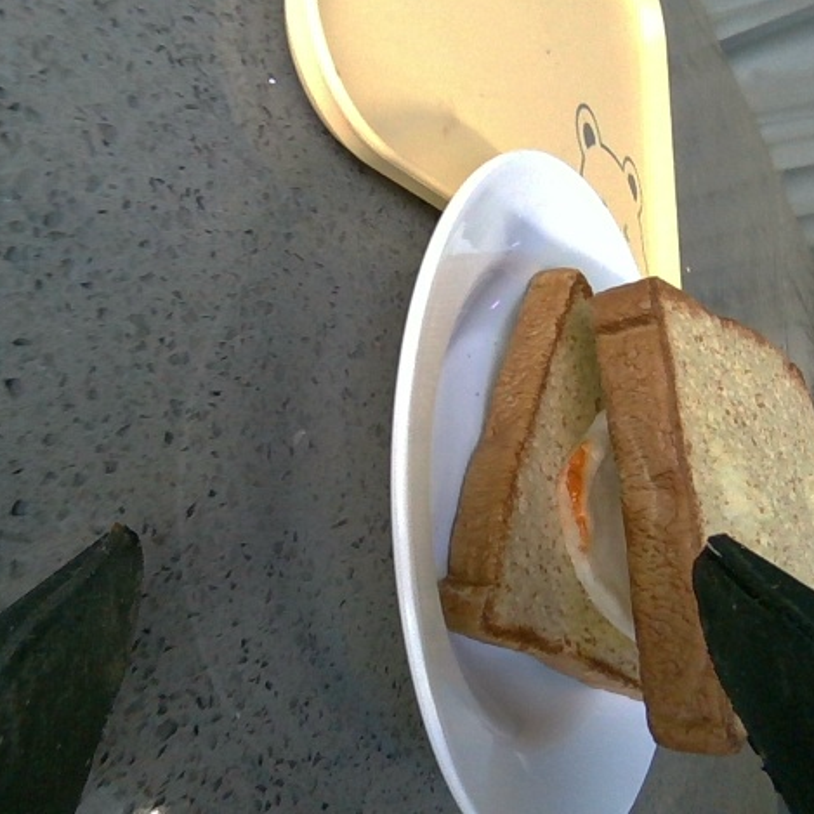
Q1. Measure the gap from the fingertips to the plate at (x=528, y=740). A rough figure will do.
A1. 12 centimetres

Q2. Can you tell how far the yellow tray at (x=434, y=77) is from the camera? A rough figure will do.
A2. 21 centimetres

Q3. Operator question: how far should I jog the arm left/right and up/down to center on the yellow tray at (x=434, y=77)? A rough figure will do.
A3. Right 2 centimetres and up 5 centimetres

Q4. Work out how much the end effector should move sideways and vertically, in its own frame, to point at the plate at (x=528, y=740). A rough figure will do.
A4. Right 4 centimetres and down 10 centimetres

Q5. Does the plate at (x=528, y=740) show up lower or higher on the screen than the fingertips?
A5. Lower

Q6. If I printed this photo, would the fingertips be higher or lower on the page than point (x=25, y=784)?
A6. Higher

